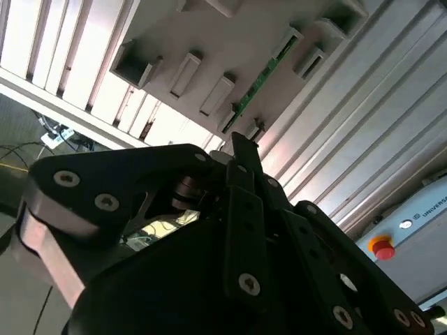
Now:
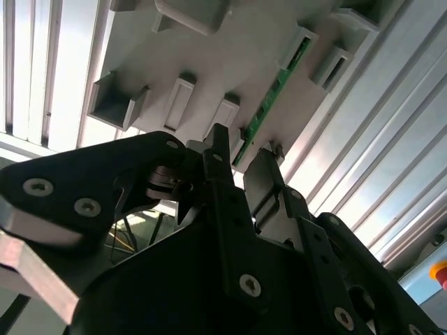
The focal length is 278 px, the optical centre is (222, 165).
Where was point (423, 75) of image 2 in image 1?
[379, 81]
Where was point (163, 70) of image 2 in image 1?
[176, 45]
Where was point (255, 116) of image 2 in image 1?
[246, 94]
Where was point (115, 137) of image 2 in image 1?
[124, 97]
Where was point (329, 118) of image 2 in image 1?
[304, 106]
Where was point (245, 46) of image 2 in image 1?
[246, 35]
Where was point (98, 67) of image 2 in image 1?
[122, 32]
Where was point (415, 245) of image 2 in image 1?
[360, 225]
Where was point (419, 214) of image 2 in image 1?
[366, 198]
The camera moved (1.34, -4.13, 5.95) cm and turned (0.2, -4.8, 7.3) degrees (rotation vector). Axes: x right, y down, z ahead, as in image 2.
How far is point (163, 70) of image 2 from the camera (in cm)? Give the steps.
Match in image 1: (176, 45)
Lens distortion: small
Without the rotation = (176, 45) rotated by (-0.2, 4.8, -7.3) degrees = (185, 53)
Parallax in x = 185 − 163 = 22 px
Pixels from centre = 185 − 222 = -37 px
Depth = (focal length × move right − pixels from centre × move ahead) / parallax = (278 × 1.34 − (-37) × 5.95) / 22 = (372.52 − (-220.15)) / 22 = 592.67 / 22 = 26.9 cm
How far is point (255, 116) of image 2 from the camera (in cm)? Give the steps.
Match in image 1: (246, 94)
Lens distortion: small
Without the rotation = (246, 94) rotated by (-0.2, 4.8, -7.3) degrees = (260, 90)
Parallax in y = 90 − 116 = -26 px
Pixels from centre = 90 − 165 = -75 px
Depth = (focal length × move down − pixels from centre × move ahead) / parallax = (278 × (-4.13) − (-75) × 5.95) / (-26) = (-1148.14 − (-446.25)) / (-26) = -701.89 / (-26) = 27.0 cm
